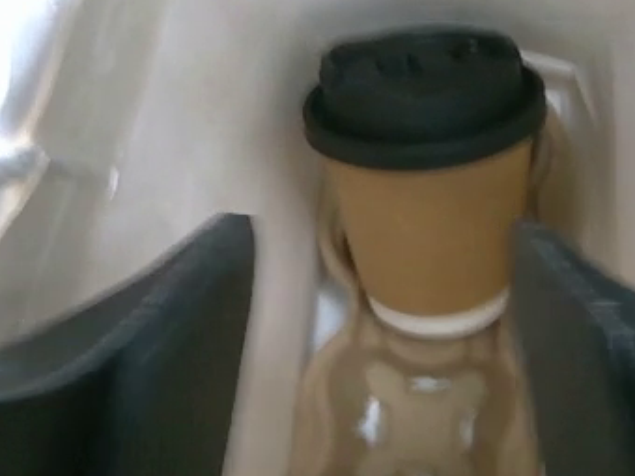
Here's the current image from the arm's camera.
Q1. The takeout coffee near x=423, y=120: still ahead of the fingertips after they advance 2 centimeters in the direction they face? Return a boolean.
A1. true

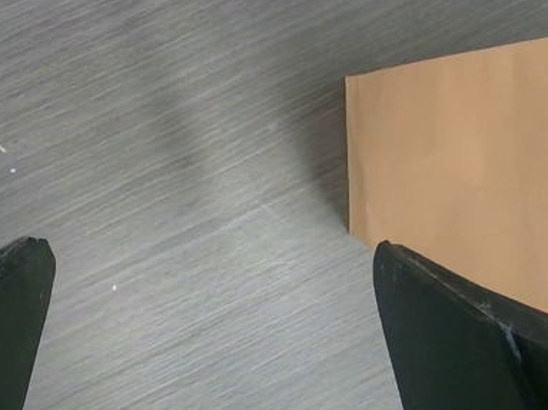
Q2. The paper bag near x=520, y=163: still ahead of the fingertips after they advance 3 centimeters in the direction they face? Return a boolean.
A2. true

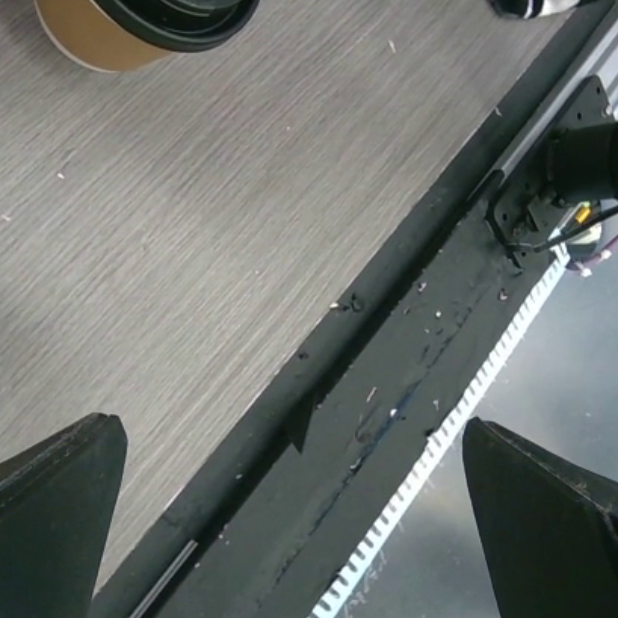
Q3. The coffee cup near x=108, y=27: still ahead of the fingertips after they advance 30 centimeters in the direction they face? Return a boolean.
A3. false

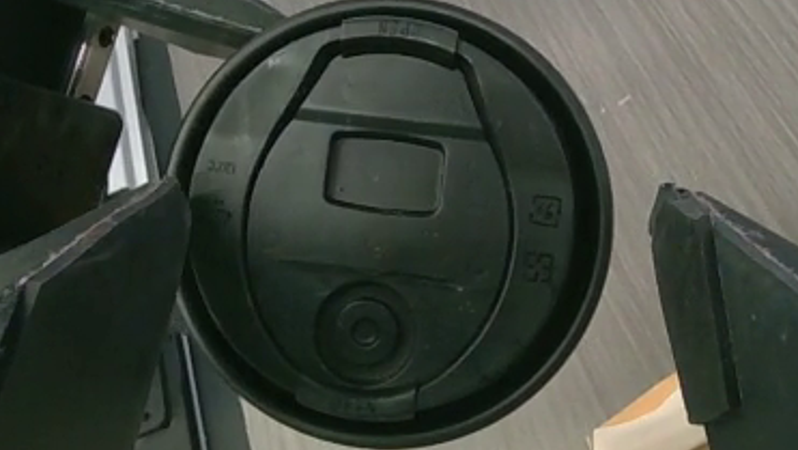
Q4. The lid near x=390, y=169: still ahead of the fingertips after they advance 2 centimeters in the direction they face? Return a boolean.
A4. false

